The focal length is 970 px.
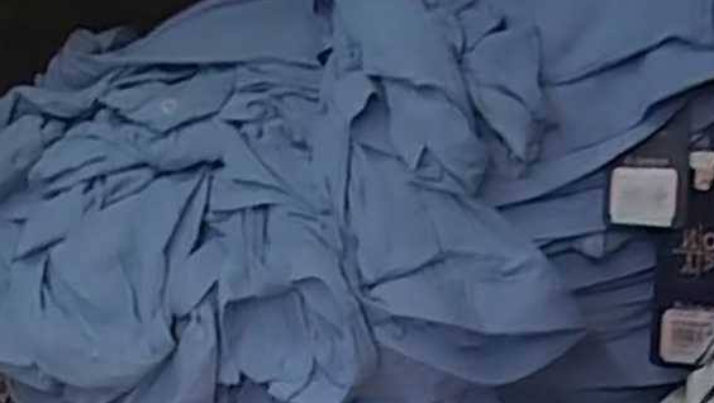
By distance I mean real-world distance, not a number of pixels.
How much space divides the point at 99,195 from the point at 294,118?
11.9 centimetres

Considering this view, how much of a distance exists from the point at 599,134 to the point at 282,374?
21.6cm

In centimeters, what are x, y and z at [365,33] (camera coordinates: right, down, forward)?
(0.4, -8.9, 52.1)

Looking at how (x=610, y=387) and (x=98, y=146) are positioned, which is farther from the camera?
(x=610, y=387)

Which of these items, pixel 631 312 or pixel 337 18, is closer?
pixel 337 18

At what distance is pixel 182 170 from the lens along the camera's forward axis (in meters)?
0.55

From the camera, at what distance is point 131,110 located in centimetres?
55.7

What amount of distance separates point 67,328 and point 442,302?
20.3cm

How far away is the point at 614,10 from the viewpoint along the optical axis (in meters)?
0.54

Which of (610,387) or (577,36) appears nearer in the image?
(577,36)

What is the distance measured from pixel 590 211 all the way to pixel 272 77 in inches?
7.71

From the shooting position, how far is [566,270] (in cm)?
56.8

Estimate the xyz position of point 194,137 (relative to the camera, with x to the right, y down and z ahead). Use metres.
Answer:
(-0.092, -0.036, 0.549)

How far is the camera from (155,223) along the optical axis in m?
0.53

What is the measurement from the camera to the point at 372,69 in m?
0.52

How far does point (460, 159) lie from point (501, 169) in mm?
28

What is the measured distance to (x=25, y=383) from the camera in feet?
1.90

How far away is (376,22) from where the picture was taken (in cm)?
52.5

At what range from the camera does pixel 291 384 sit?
522 millimetres

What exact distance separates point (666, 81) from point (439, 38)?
121 millimetres

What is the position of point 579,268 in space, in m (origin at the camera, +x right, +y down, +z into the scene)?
(0.129, 0.039, 0.570)
